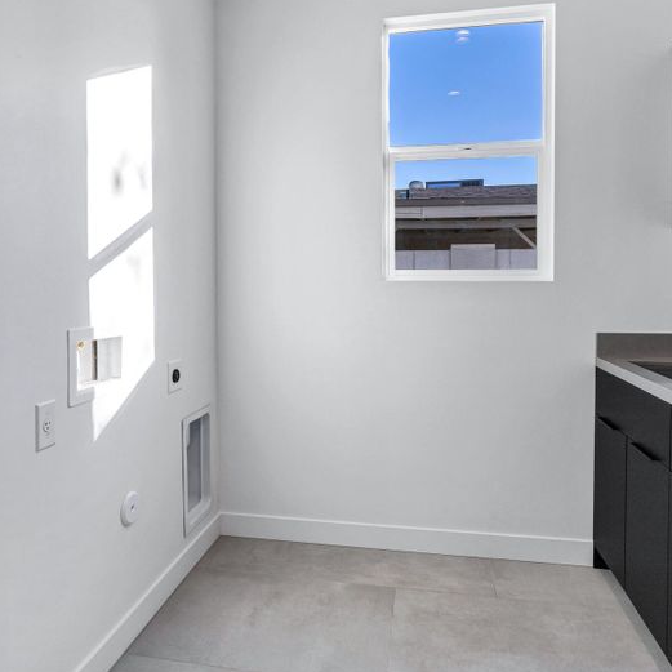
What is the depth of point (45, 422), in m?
1.621
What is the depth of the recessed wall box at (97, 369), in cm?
184.3
